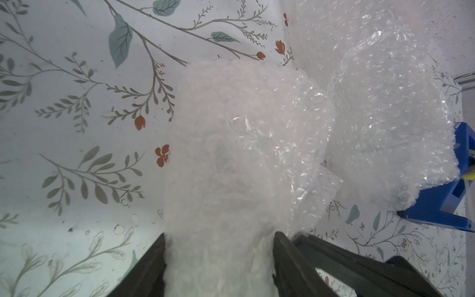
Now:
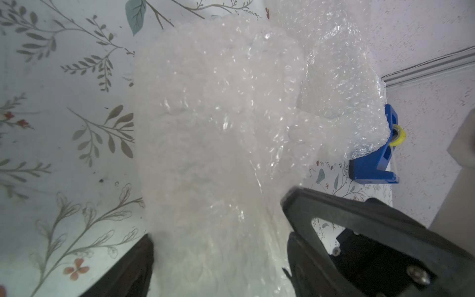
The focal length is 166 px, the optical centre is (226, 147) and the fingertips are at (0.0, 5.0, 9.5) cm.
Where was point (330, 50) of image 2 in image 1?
[366, 64]
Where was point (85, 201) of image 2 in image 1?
[51, 252]
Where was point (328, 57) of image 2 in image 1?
[363, 73]
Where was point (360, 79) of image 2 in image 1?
[412, 102]
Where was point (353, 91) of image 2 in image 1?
[401, 120]
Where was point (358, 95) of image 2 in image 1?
[407, 124]
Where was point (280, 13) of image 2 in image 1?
[299, 20]
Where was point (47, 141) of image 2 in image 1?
[15, 190]
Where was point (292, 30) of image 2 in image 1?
[313, 40]
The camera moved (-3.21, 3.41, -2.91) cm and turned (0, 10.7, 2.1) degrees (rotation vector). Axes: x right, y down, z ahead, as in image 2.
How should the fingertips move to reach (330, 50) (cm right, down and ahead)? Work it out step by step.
Same point in image 1: (366, 64)
Lens distortion: small, but non-square pixels can throw off triangulation
Depth ≈ 19.0 cm
Right of the camera ≈ 12.0 cm
Down from the camera ≈ -10.4 cm
From the fingertips = (right, down, depth) - fingertips = (12.0, -10.4, 19.0) - (0.0, 5.0, 9.5) = (12.0, -15.4, 9.5) cm
Between the fingers? no
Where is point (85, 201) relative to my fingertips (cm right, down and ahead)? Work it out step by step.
Same point in image 1: (51, 252)
Lens distortion: small
Corrected for the turn = (51, 252) rotated by (0, -10.7, -2.1) degrees = (-26, 289)
Shift in x = -26 - 85 = -111 px
Pixels from centre = -26 - 226 = -252 px
Depth = (focal length · move right - pixels from centre · move ahead) / shift = (166 · (-3.21) - (-252) · (-2.91)) / (-111) = (-532.86 - 733.32) / (-111) = -1266.18 / (-111) = 11.4 cm
Right of the camera ≈ -9.7 cm
Down from the camera ≈ 3.5 cm
From the fingertips = (right, down, depth) - fingertips = (-9.7, 3.5, 11.4) - (0.0, 5.0, 9.5) = (-9.7, -1.5, 1.9) cm
Between the fingers? no
